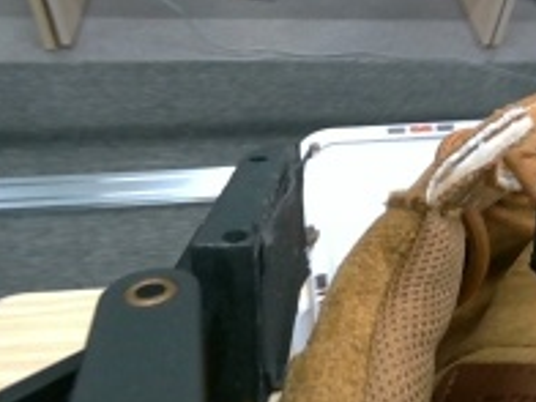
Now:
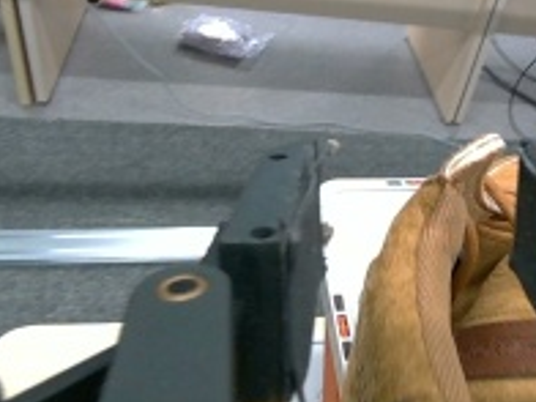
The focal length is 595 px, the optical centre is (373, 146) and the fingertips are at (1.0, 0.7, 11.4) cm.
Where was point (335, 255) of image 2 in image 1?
[328, 246]
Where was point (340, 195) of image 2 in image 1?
[331, 148]
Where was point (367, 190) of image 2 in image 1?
[365, 140]
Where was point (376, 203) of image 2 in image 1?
[377, 154]
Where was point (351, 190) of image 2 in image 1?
[348, 141]
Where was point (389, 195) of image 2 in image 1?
[388, 145]
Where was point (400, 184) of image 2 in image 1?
[403, 132]
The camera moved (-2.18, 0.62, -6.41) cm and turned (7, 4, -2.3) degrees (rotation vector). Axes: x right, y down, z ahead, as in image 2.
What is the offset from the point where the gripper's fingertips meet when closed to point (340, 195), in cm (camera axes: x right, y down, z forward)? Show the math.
Match in image 1: (331, 148)
Lens distortion: small
Corrected for the turn = (331, 148) rotated by (-7, -4, 2.3) degrees = (287, 219)
Parallax in x = 287 - 340 = -53 px
Pixels from centre = 287 - 373 = -86 px
Depth = (focal length × move right - pixels from centre × move ahead) / parallax = (595 × (-2.18) - (-86) × (-6.41)) / (-53) = (-1297.1 - 551.26) / (-53) = -1848.36 / (-53) = 34.9 cm
Right of the camera = (x - centre x) × depth / focal length = (340 - 373) × 34.9 / 595 = -1.9 cm
Down from the camera = (y - centre y) × depth / focal length = (195 - 146) × 34.9 / 595 = 2.9 cm
Offset = (right, down, depth) - fingertips = (-1.9, 2.9, 34.9) - (1.0, 0.7, 11.4) = (-2.9, 2.2, 23.5) cm
Would the fingertips close on that exact spot? no
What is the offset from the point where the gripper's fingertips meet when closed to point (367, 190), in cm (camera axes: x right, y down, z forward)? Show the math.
Match in image 1: (365, 140)
Lens distortion: small
Corrected for the turn = (365, 140) rotated by (-7, -4, 2.3) degrees = (322, 212)
Parallax in x = 322 - 367 = -45 px
Pixels from centre = 322 - 373 = -51 px
Depth = (focal length × move right - pixels from centre × move ahead) / parallax = (595 × (-2.18) - (-51) × (-6.41)) / (-45) = (-1297.1 - 326.91) / (-45) = -1624.01 / (-45) = 36.1 cm
Right of the camera = (x - centre x) × depth / focal length = (367 - 373) × 36.1 / 595 = -0.4 cm
Down from the camera = (y - centre y) × depth / focal length = (190 - 146) × 36.1 / 595 = 2.7 cm
Offset = (right, down, depth) - fingertips = (-0.4, 2.7, 36.1) - (1.0, 0.7, 11.4) = (-1.4, 2.0, 24.7) cm
Would the fingertips close on that exact spot? no
